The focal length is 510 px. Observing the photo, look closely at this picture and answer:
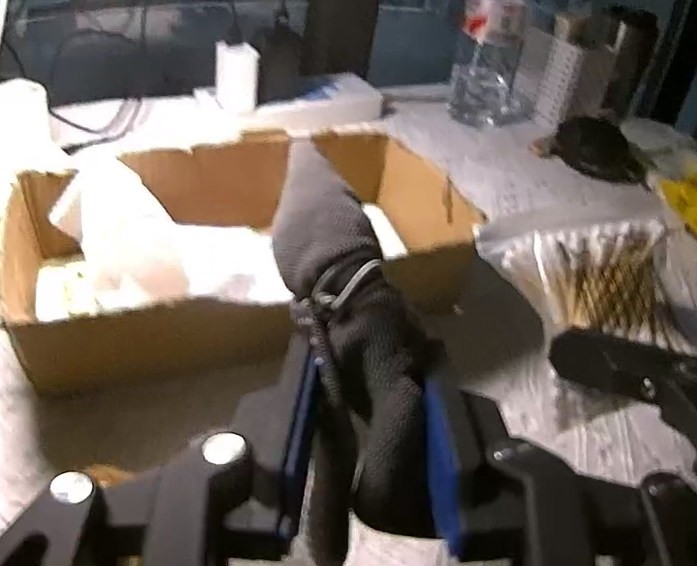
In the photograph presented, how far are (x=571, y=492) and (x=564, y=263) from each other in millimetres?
119

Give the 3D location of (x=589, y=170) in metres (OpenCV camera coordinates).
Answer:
(0.254, -0.114, 0.483)

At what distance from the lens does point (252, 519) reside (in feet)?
0.240

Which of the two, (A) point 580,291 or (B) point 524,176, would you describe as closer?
(A) point 580,291

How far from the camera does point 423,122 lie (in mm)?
531

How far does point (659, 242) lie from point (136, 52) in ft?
1.770

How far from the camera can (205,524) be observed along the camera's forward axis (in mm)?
66

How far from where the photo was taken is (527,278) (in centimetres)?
17.9

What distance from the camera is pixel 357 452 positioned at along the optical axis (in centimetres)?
11.2

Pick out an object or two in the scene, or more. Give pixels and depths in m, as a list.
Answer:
- open cardboard box (137,323): 0.206 m
- dark grey glove (360,307): 0.112 m

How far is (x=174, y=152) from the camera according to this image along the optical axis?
294 millimetres

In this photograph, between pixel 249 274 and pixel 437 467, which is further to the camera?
pixel 249 274

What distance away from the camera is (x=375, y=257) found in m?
0.120

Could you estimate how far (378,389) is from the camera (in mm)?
106

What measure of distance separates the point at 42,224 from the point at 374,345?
26.1 cm

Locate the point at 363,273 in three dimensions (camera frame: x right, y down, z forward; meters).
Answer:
(0.003, -0.002, 0.115)

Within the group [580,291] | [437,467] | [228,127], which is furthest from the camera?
[228,127]

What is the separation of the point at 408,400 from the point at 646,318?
0.109 m
